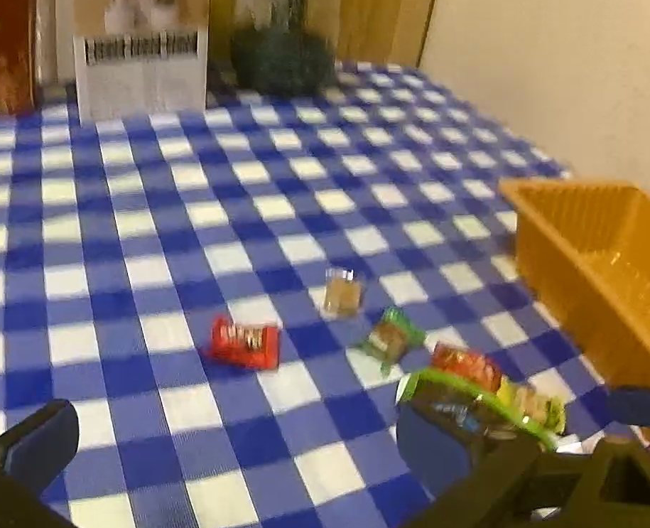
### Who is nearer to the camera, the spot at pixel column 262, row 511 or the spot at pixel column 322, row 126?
The spot at pixel column 262, row 511.

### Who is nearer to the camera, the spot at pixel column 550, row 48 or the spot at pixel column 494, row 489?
The spot at pixel column 494, row 489.

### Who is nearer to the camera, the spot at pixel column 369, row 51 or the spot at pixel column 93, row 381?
The spot at pixel column 93, row 381.

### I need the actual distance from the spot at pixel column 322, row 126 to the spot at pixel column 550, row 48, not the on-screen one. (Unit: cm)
32.5 centimetres.

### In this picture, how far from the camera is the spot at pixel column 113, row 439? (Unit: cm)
23.4 centimetres.

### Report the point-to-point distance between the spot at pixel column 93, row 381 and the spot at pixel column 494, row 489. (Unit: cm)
23.6 centimetres.

